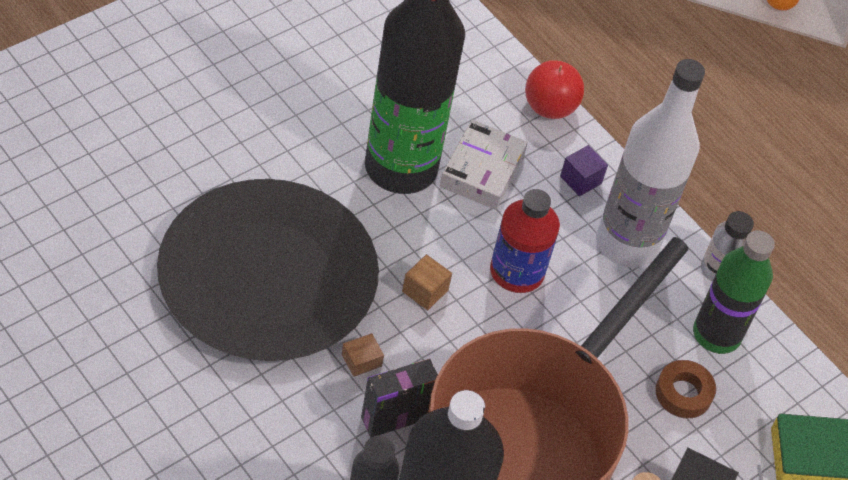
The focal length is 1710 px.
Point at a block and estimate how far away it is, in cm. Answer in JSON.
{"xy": [427, 282], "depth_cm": 188.1}
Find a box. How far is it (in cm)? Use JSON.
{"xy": [398, 397], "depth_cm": 175.2}
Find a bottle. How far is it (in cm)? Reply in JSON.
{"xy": [726, 241], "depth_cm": 192.0}
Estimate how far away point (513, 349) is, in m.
1.792
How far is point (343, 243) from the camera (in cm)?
193.1
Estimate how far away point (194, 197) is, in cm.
195.8
